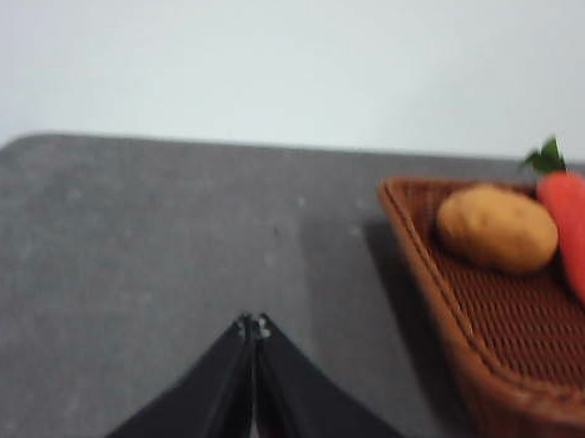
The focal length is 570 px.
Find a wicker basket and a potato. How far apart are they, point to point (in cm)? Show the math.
Wicker basket: pixel (549, 373), depth ≈ 34.6 cm
Potato: pixel (496, 227), depth ≈ 43.8 cm
Difference in the image plane ≈ 8.8 cm
Depth difference = 43.8 - 34.6 = 9.2 cm
Distance = √(difference in the image plane² + depth difference²) = √(8.8² + 9.2²) = 12.7 cm
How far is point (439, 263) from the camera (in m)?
0.474
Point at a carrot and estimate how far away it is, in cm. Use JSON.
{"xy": [563, 189], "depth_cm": 46.6}
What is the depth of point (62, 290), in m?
0.418
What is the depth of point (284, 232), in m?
0.531
